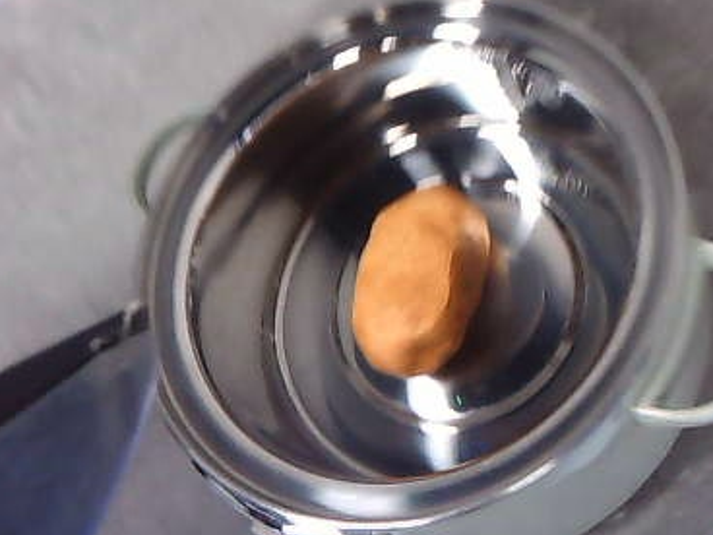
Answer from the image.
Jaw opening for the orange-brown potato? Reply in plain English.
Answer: Best guess: 0.056 metres.
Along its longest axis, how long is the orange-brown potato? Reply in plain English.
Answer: Approximately 0.085 metres.
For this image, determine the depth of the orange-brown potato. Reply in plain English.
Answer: Approximately 0.384 metres.
